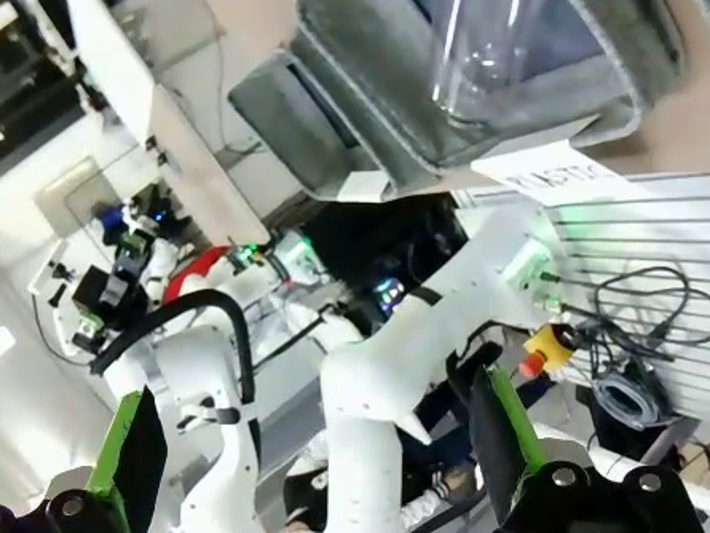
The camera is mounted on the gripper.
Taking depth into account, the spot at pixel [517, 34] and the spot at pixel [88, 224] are 5.50 metres apart.
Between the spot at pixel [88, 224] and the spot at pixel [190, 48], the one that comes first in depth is the spot at pixel [190, 48].
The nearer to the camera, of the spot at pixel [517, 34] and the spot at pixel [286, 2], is the spot at pixel [517, 34].
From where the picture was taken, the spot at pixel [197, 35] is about 2.32 metres away.
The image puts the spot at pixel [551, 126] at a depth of 0.47 metres.
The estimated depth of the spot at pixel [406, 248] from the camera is 2.26 metres.
